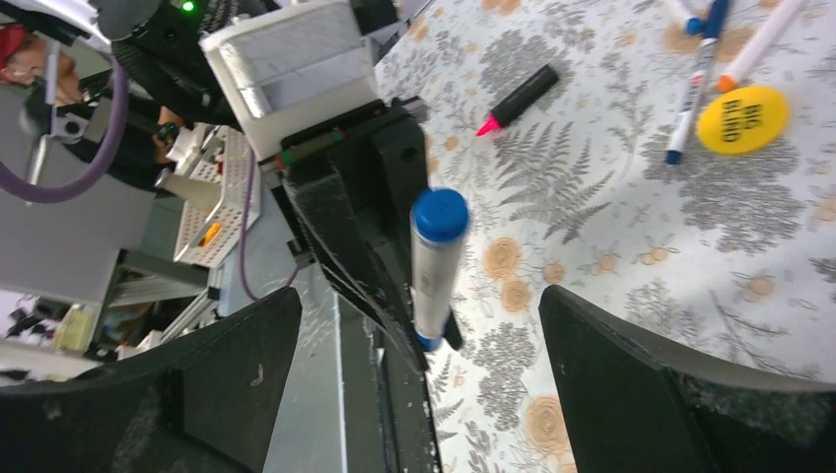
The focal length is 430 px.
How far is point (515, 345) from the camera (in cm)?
35.3
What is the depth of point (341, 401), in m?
0.48
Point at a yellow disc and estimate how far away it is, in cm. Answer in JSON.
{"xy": [744, 118], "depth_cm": 28.2}
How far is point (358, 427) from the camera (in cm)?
44.7
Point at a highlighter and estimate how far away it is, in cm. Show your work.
Pixel: (512, 107)
Edge pixels: (479, 135), (554, 71)
Size in the image = √((554 − 479)² + (135 − 71)²) = 99 px
Actual size ≈ 9.6 cm
Distance from the camera = focal length × actual size / size in the image = 430 × 9.6 / 99 = 41.7 cm
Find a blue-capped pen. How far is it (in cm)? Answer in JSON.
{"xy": [695, 91], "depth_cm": 31.1}
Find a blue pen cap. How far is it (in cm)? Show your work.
Pixel: (440, 209)
Edge pixels: (412, 218), (468, 213)
Size in the image = √((468 − 412)² + (218 − 213)²) = 56 px
Actual size ≈ 1.4 cm
Distance from the camera = focal length × actual size / size in the image = 430 × 1.4 / 56 = 10.8 cm
